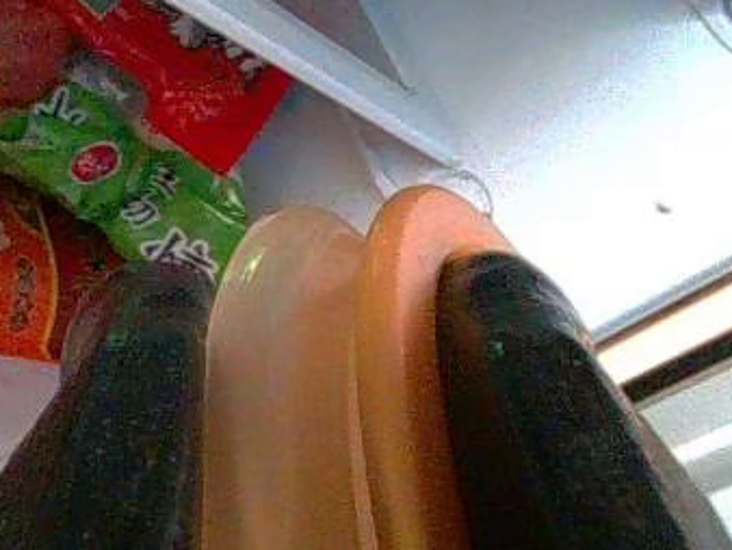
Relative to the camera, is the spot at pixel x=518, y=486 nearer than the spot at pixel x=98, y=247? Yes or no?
yes

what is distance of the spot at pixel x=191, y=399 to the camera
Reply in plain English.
Maybe 0.072m.

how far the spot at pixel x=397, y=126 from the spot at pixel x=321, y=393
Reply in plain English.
About 0.368m apart.

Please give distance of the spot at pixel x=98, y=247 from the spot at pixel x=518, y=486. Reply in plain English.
Close to 0.436m.

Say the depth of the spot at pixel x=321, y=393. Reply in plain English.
0.080m.

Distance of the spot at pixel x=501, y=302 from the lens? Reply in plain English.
I'd say 0.080m.

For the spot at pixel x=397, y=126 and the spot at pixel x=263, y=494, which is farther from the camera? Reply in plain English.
My answer is the spot at pixel x=397, y=126.

